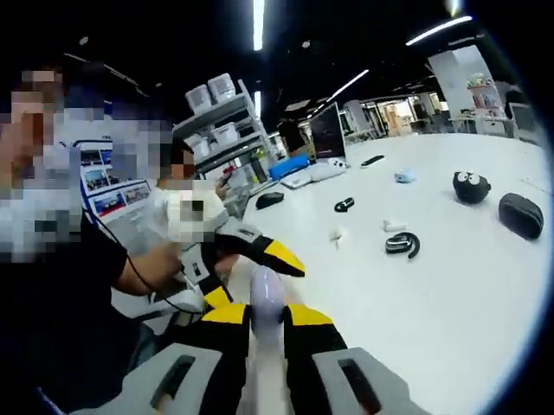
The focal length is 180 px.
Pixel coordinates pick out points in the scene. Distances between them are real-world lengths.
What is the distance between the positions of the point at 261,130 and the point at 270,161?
0.405 meters

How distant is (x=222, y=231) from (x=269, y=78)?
4099 mm

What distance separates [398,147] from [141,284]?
105.9 centimetres

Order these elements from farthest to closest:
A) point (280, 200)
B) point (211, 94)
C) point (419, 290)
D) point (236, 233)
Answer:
point (211, 94) → point (280, 200) → point (236, 233) → point (419, 290)

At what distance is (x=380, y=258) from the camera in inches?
6.81

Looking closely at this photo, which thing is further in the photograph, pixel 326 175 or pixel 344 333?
pixel 326 175

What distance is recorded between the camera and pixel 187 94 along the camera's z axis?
1827 millimetres

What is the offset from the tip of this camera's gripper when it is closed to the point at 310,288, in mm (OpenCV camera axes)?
(32, 20, 57)

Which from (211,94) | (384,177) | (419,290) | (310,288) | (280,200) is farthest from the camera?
(211,94)

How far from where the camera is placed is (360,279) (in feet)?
0.529

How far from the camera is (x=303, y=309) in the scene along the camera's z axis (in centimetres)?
9.7

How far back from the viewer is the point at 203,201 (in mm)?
205

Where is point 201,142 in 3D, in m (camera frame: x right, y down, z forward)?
(-0.884, -0.987, 2.083)

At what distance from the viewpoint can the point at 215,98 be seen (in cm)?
189.6

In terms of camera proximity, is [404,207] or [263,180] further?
[263,180]

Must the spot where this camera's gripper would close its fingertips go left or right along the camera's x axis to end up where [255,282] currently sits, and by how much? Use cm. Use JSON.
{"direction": "left", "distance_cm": 2.1}

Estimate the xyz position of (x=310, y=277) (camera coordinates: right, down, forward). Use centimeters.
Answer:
(4.7, 6.8, 20.2)

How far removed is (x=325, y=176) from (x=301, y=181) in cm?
9.5

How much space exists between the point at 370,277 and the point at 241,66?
136.36 inches

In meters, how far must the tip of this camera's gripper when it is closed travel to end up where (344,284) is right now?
0.077

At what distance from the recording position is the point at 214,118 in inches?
84.49

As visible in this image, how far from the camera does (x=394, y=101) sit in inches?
144.02

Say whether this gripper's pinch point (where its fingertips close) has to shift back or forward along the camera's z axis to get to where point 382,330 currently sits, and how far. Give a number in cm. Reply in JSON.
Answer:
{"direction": "back", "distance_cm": 2.7}

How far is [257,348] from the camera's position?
13.5cm

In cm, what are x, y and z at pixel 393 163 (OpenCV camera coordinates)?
(38.0, -17.1, 45.2)

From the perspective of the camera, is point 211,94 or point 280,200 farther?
point 211,94

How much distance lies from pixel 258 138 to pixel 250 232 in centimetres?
230.8
